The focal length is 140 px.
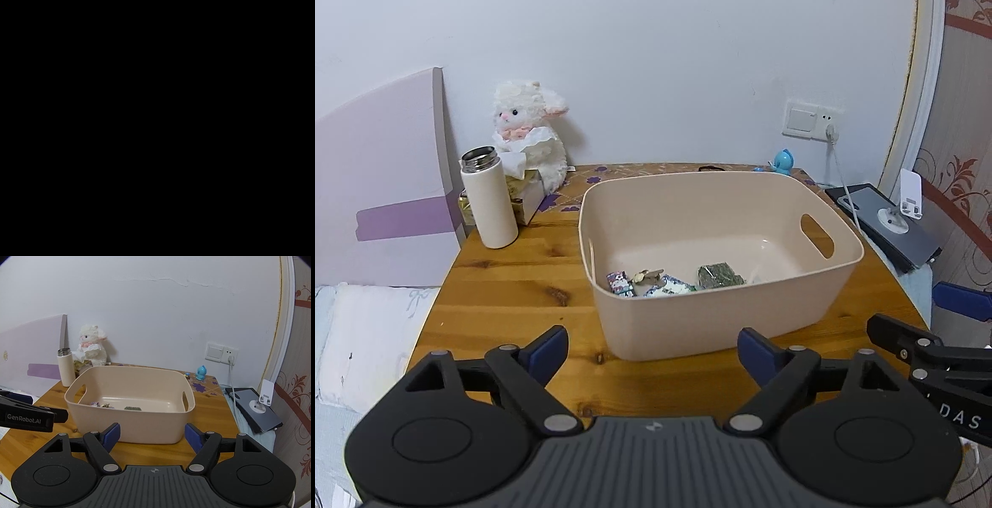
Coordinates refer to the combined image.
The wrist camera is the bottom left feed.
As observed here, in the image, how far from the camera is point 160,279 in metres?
0.511

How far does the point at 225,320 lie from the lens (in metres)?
0.574

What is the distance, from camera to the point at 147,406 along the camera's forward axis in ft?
1.515

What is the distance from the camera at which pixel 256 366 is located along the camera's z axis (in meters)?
0.664

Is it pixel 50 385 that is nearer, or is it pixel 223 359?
pixel 223 359

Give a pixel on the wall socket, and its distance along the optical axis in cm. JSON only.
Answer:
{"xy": [221, 352], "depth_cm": 65.8}

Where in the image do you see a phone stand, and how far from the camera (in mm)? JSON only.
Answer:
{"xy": [262, 399], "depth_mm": 499}

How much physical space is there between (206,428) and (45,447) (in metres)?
0.408

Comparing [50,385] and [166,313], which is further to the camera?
[50,385]

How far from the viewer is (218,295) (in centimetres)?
51.3

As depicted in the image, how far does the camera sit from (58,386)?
52.2cm

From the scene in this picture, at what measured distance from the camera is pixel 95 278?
51.8 centimetres

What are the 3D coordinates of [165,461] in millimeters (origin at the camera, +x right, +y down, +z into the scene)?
(24, 157, 301)

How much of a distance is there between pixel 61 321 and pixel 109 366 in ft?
1.701

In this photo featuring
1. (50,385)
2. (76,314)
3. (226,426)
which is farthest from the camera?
(50,385)

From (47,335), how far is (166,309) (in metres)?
0.682

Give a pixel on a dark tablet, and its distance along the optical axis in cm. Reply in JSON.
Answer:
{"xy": [259, 421], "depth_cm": 49.2}

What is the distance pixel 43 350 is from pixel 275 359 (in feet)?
4.501

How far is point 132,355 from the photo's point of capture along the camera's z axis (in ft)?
2.404

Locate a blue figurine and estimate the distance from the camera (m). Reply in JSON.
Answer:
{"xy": [201, 372], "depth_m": 0.648}

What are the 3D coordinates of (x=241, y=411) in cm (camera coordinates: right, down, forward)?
(39.5, 8.9, 56.8)
